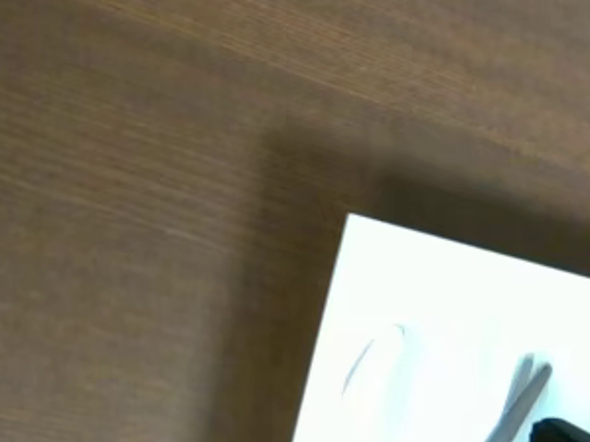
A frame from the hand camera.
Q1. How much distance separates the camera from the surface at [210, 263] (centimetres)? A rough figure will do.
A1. Maybe 34 centimetres.

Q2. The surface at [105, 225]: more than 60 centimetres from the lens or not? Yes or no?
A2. no

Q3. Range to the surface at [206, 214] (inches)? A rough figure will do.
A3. 13 inches.

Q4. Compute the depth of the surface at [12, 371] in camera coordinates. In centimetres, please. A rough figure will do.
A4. It's 31 centimetres away.

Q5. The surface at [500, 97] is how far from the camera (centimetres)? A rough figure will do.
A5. Depth: 39 centimetres.

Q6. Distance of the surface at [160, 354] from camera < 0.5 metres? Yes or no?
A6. yes

